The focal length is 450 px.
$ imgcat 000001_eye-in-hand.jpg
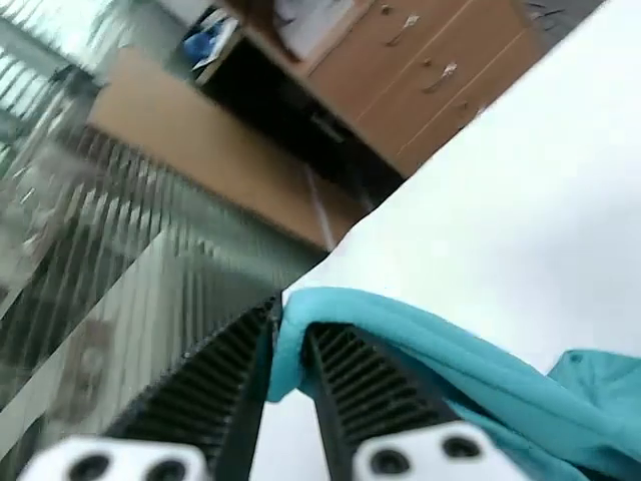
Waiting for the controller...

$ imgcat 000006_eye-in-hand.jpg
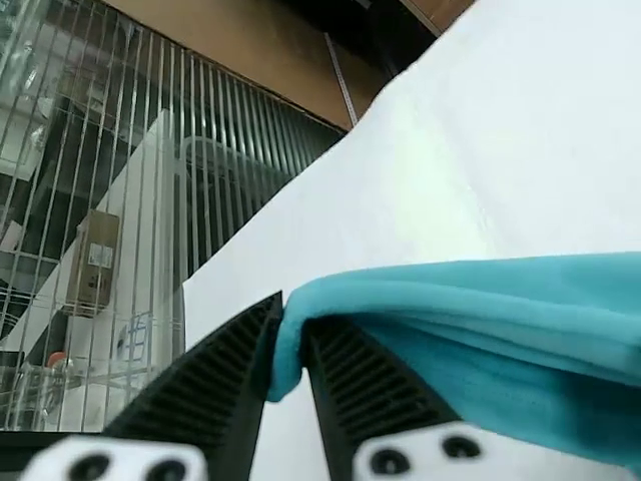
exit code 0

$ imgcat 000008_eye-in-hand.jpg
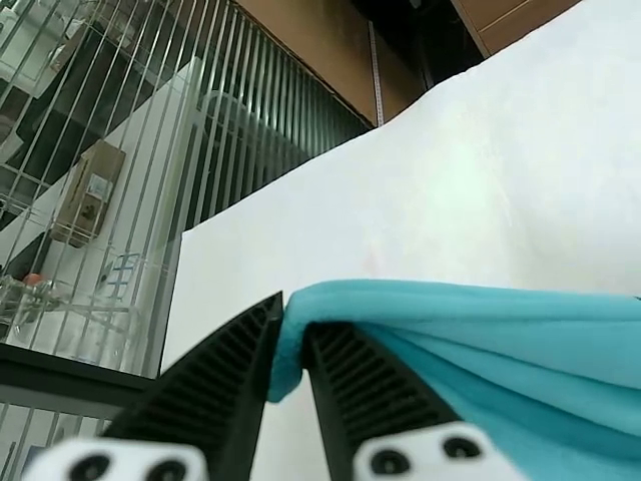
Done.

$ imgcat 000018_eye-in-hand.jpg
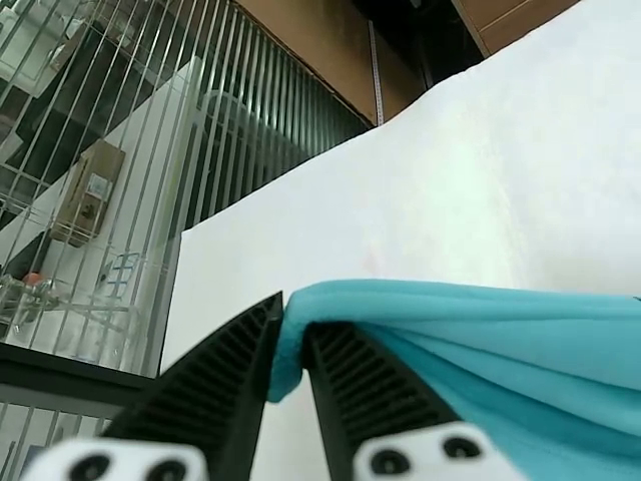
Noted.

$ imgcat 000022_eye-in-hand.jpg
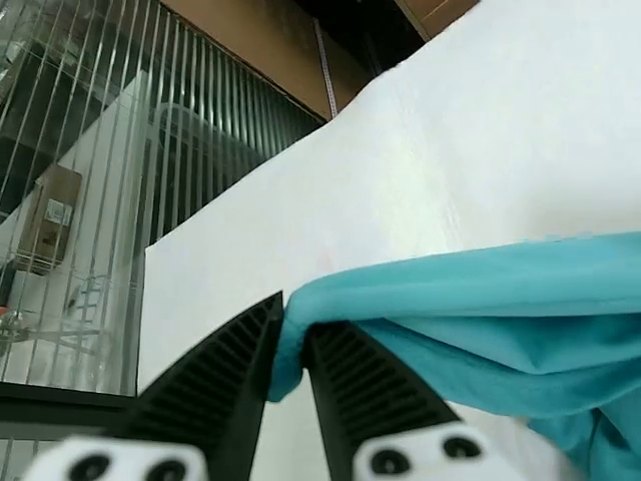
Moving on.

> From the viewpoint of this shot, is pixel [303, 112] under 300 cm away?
yes
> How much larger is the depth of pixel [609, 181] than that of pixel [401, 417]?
18.9 cm
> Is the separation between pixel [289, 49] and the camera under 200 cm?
yes
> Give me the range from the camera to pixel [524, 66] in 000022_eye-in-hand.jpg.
34.9 cm
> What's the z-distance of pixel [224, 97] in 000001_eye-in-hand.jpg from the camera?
186.4 cm
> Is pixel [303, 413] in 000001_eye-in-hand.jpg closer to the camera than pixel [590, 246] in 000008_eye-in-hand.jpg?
no
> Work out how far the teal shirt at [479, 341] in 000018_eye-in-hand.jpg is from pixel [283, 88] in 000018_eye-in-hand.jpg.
105.6 cm
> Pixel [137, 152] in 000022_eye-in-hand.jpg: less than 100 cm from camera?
yes
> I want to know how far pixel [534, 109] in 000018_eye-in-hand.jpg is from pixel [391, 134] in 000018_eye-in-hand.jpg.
13.2 cm
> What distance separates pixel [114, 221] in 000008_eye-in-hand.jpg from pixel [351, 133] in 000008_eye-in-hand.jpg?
74.6 cm
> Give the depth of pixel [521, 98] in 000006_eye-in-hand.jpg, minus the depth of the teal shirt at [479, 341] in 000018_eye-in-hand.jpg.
20.2 cm
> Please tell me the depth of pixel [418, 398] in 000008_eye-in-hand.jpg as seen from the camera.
9.1 cm
